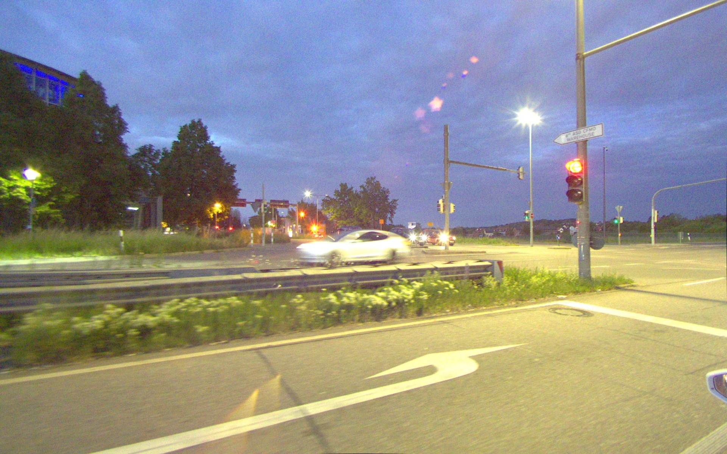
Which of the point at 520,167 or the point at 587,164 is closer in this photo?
the point at 587,164

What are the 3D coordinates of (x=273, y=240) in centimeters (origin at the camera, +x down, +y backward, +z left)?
(78, -2730, 678)

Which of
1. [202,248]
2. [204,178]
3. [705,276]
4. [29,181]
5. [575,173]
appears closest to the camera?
[575,173]

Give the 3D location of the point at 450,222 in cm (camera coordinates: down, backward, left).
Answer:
(-48, -2475, -555)

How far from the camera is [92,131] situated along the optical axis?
85.0 feet

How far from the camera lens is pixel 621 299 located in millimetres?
8209

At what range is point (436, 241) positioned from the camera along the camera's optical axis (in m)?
34.9

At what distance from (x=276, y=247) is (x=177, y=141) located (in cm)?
2483

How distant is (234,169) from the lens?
143 ft

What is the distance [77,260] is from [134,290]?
1239 cm

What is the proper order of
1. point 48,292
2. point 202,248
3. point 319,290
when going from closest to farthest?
point 48,292 → point 319,290 → point 202,248

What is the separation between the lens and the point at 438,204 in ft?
79.2

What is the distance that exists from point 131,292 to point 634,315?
8.14 m

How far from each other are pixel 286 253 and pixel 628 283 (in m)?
15.6

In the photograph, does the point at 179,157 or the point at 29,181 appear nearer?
the point at 29,181

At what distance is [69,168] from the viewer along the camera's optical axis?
2351 centimetres

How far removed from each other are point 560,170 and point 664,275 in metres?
5.88

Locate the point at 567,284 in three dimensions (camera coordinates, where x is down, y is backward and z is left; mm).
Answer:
(1344, -9501, -5131)

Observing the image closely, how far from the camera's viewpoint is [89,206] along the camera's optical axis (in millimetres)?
31789

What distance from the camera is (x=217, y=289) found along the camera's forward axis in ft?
18.4

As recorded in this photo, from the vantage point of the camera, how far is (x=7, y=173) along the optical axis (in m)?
20.2

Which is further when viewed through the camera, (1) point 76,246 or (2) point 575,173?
(1) point 76,246

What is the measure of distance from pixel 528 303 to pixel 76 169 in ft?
93.6
